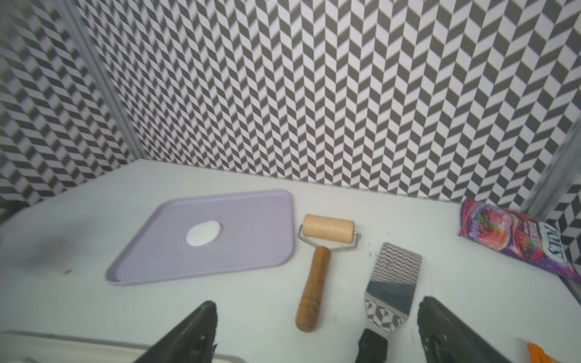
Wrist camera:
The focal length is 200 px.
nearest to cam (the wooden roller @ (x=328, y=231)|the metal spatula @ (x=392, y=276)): the metal spatula
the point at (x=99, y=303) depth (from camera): 30.1 cm
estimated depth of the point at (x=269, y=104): 50.9 cm
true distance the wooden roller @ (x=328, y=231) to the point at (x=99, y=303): 36.6 cm
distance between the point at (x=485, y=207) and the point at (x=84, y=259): 77.6 cm
